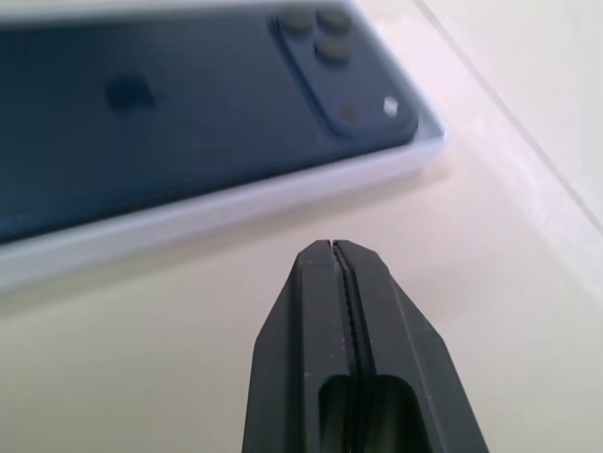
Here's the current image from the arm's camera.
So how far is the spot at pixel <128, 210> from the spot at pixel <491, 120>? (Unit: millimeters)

174 millimeters

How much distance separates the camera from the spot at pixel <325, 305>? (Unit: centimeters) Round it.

7 centimeters

